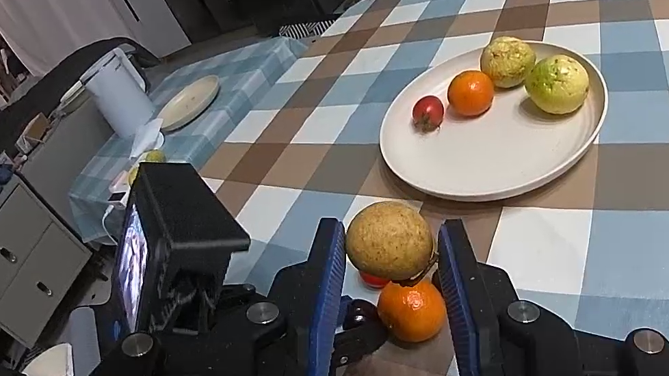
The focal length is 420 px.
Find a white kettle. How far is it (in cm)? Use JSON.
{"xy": [113, 80], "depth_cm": 97.3}
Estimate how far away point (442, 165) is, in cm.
33.4
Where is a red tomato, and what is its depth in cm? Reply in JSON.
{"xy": [429, 111], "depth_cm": 36.2}
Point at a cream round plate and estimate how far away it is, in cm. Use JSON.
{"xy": [189, 104], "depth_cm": 92.4}
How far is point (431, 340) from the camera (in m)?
0.23
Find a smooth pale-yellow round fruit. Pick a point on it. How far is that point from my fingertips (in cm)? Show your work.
Where the fingertips would meet: pixel (392, 247), depth ≈ 12.9 cm
Smooth pale-yellow round fruit: pixel (390, 243), depth ≈ 11.7 cm
Forward = object depth − fingertip depth = 11.7 − 12.9 = -1.2 cm
Right of the fingertips ≈ -0.1 cm
Down from the fingertips ≈ -0.4 cm
Distance = √(forward² + right² + down²) = √((-1.2)² + (-0.1)² + (-0.4)²) = 1.3 cm
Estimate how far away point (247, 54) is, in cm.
110.1
